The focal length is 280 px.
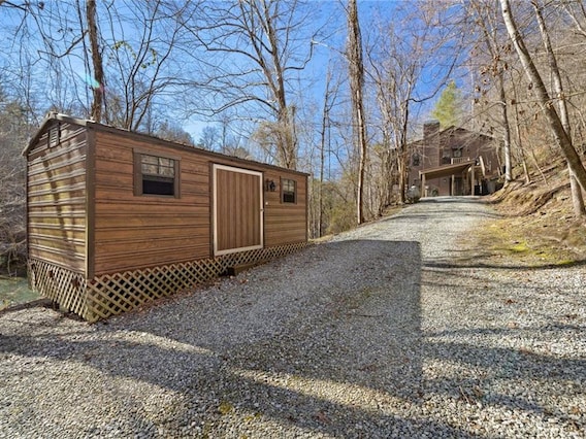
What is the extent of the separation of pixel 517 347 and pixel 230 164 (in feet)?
17.0

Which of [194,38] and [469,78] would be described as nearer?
[469,78]

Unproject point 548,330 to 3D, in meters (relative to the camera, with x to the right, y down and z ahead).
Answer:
(2.60, 1.13, 3.00)

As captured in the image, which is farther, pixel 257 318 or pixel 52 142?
pixel 52 142

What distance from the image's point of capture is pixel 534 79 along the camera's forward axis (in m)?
5.52

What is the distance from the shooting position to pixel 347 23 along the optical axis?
464 inches

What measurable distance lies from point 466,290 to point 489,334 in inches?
55.8

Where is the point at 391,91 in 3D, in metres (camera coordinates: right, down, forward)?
(5.52, -7.24, 16.12)

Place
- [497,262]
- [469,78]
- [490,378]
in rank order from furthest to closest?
1. [469,78]
2. [497,262]
3. [490,378]

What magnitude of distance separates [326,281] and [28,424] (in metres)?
3.99

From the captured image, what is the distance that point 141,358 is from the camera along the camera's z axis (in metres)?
2.75

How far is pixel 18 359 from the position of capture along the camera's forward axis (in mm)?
2840

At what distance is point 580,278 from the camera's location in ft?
13.9

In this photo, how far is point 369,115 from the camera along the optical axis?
54.6 feet

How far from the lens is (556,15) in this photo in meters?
6.74

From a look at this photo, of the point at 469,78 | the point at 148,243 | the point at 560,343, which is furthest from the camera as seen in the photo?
the point at 469,78

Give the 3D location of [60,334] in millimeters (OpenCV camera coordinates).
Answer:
(-2941, 1453, 3417)

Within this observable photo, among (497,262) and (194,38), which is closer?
(497,262)

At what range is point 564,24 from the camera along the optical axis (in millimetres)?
7438

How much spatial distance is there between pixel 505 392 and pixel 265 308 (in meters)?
2.66

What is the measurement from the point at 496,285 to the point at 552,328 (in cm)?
139

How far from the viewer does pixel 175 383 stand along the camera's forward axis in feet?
7.63

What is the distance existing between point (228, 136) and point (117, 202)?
18258 mm
